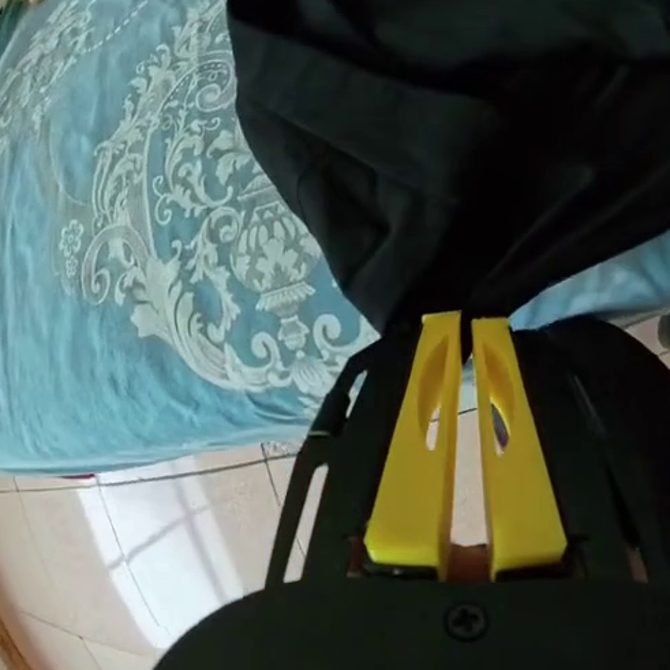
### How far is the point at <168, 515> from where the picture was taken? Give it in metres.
1.164 metres.

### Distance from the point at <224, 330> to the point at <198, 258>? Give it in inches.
3.1 inches.

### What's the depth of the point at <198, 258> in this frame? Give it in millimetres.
371 millimetres.

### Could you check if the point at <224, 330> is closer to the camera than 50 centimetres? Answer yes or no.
Yes.

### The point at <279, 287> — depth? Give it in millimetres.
340 millimetres.

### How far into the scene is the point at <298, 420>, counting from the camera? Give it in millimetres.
369 millimetres.

